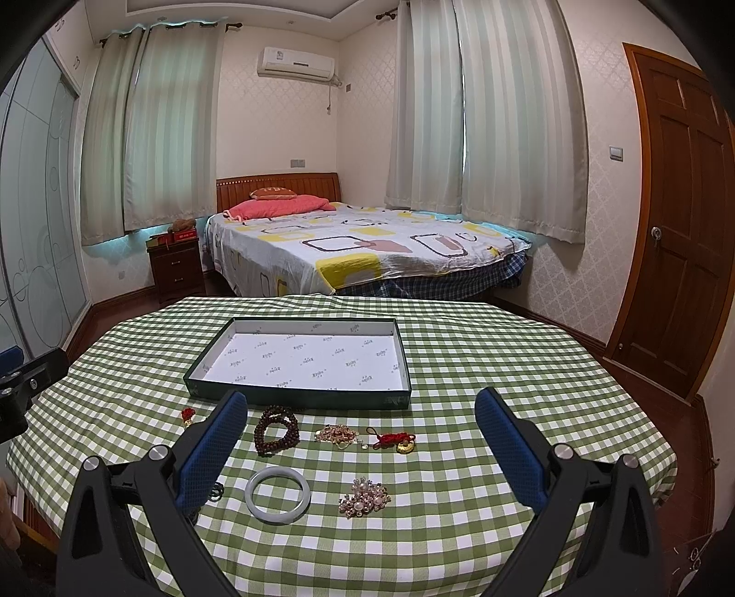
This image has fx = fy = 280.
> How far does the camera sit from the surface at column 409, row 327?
574 millimetres
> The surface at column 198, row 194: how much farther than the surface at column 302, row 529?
1846 millimetres
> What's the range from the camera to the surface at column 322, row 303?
705 millimetres
